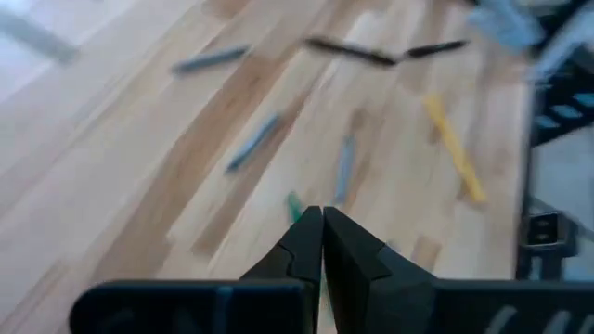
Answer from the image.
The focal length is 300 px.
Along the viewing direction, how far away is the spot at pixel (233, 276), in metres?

0.264 m

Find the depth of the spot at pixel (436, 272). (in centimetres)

32.8 cm

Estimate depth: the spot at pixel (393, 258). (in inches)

2.7 in

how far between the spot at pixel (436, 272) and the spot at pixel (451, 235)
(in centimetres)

5.1 cm

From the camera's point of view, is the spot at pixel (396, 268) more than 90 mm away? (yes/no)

no

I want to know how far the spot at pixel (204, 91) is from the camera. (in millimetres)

320 mm

